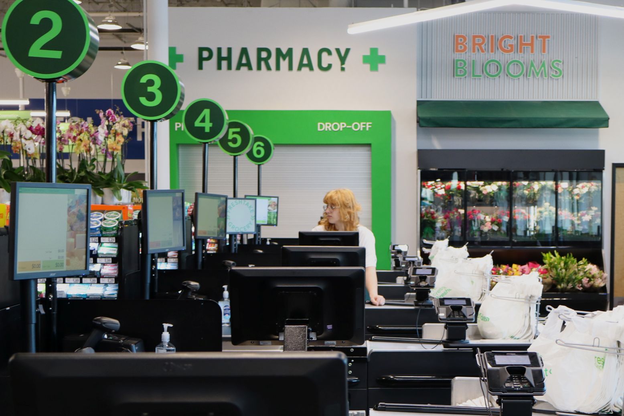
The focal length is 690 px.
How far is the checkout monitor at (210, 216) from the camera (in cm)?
475.4
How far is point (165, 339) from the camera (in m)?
2.365
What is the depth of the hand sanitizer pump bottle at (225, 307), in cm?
384.2
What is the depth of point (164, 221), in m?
3.512
